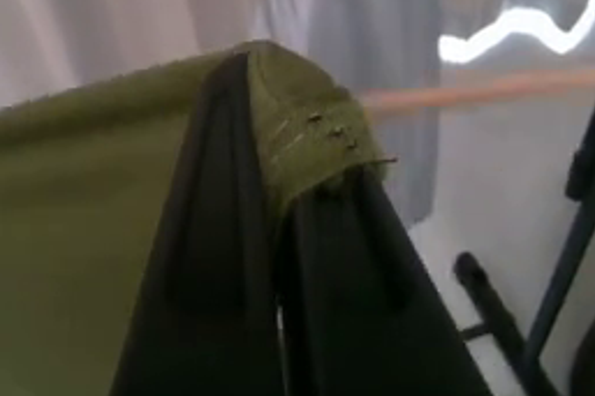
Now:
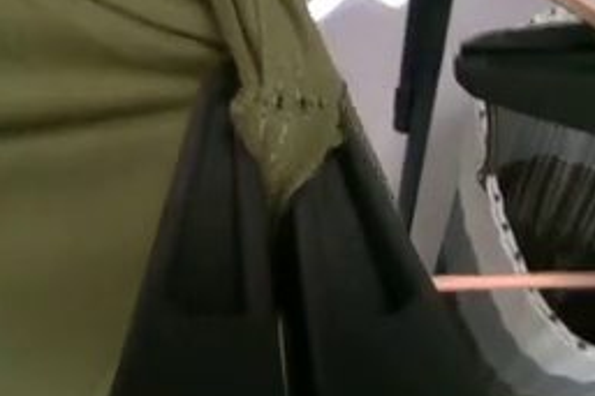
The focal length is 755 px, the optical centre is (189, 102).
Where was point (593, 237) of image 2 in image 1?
out of view
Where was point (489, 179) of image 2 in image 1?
out of view
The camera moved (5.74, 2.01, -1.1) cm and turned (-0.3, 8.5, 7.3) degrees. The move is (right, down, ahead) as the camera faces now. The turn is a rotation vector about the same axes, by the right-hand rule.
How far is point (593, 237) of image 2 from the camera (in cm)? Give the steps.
Match in image 1: out of view, so can't triangulate
Depth ≈ 114.2 cm
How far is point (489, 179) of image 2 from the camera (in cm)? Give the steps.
Match in image 1: out of view, so can't triangulate
Depth ≈ 79.7 cm
